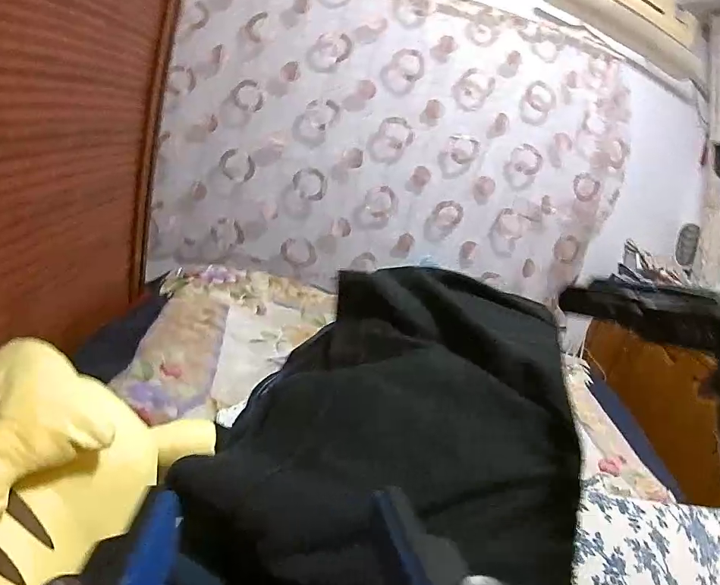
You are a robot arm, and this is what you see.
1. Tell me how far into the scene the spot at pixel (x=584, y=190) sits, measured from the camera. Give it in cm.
202.9 cm.
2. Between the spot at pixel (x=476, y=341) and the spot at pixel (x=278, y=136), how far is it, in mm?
roughly 1859 mm
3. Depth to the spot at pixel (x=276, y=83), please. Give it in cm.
I'd estimate 187.3 cm.
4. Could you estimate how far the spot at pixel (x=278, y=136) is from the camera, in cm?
Maybe 194.9 cm.
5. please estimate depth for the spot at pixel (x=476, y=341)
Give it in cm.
Roughly 28.3 cm.
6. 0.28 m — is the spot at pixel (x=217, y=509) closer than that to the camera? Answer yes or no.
yes
